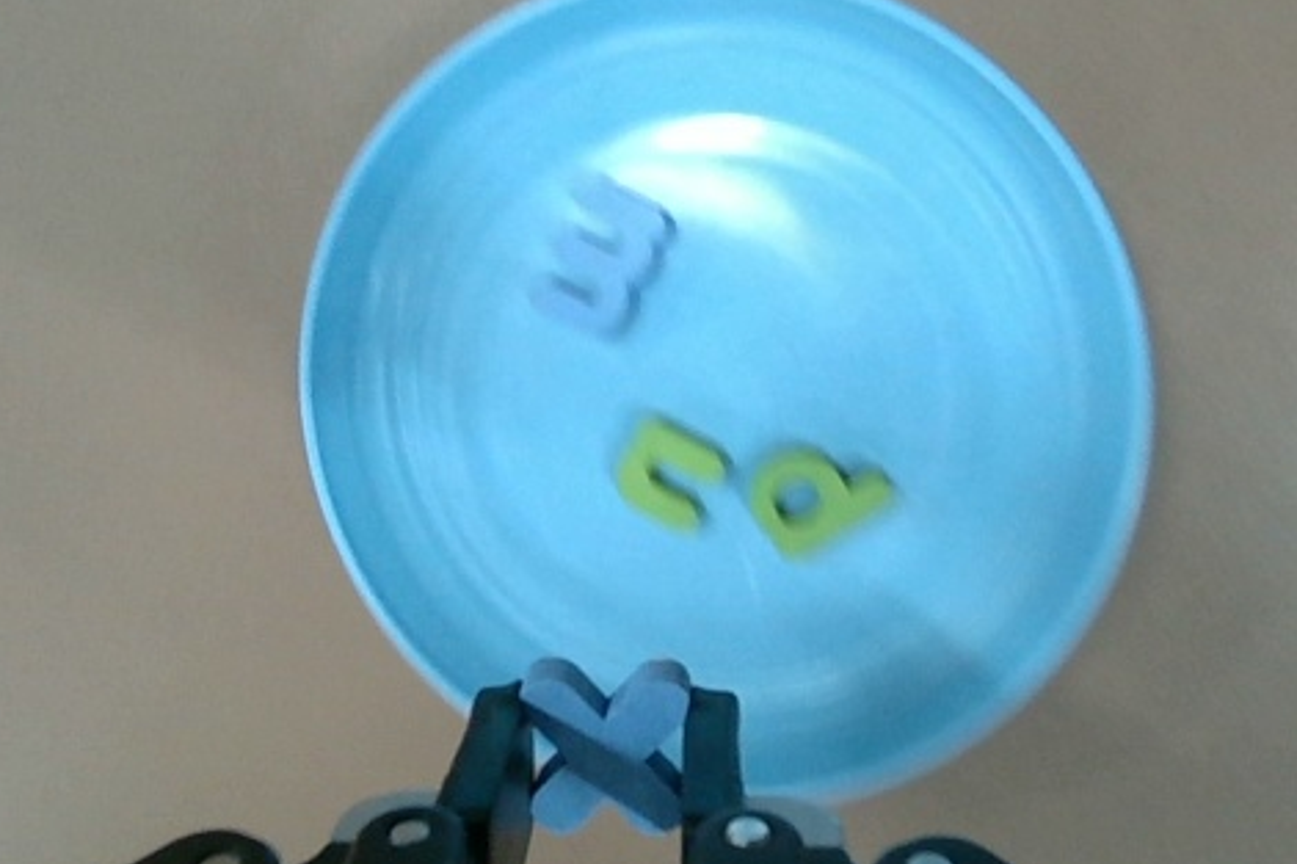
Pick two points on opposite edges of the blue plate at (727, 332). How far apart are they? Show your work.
Physical size ≈ 19.6 cm
Edge pixels: (318, 249), (1142, 479)
Size in the image = sqrt((1142 - 318)^2 + (479 - 249)^2) = 855 px
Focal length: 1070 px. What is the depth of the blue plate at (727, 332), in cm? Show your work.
Depth = focal length * physical size / size in the image = 1070 * 19.6 / 855 = 24.5 cm
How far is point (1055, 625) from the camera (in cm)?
24.2
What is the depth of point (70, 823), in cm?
33.5
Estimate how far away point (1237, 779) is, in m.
0.264
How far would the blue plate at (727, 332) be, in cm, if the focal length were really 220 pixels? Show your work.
Depth = focal length * physical size / size in the image = 220 * 19.6 / 855 = 5.0 cm
